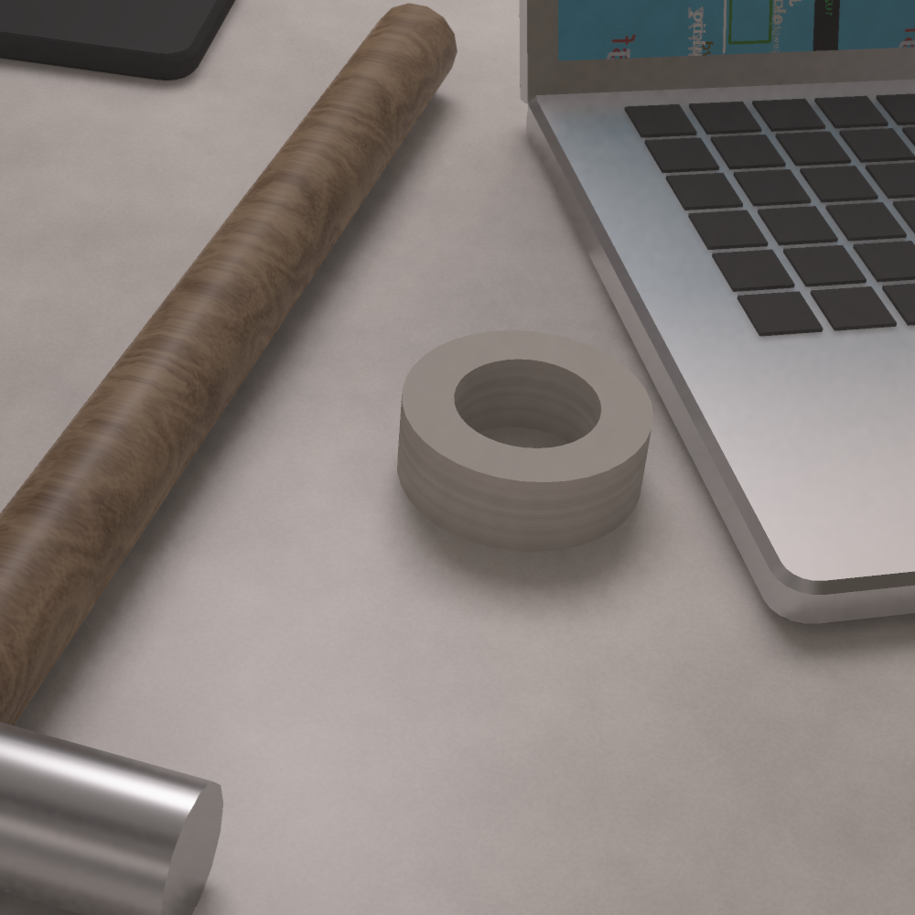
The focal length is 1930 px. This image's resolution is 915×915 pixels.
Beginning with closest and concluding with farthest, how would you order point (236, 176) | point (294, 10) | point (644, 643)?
point (644, 643) → point (236, 176) → point (294, 10)

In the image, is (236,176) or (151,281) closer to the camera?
(151,281)

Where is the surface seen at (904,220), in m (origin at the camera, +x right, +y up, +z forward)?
(0.116, 0.062, 0.503)

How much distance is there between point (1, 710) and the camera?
339 millimetres

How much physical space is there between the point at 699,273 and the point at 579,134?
0.07m

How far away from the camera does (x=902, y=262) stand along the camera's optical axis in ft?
1.59

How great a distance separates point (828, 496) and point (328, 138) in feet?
0.53

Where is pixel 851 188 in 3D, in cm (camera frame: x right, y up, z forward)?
(10.5, 7.1, 51.3)

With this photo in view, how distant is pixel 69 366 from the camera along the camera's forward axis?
44.7 centimetres

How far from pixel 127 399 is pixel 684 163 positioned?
7.40 inches

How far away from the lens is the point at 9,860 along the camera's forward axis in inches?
12.33

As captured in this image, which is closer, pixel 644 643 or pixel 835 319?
pixel 644 643

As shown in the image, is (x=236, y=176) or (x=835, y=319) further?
(x=236, y=176)

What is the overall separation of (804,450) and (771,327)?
0.151 ft

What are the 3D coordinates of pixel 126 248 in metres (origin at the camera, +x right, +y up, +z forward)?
(-0.084, 0.053, 0.488)

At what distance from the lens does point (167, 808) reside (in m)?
0.31

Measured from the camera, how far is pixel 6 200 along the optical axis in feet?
1.65

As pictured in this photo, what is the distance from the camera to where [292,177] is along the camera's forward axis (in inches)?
18.56

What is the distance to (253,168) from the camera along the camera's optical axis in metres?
0.52

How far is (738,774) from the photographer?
36.2cm

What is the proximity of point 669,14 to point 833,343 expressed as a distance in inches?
5.33

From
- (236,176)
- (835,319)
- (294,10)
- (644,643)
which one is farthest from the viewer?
(294,10)

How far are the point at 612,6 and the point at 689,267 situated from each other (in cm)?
10.2
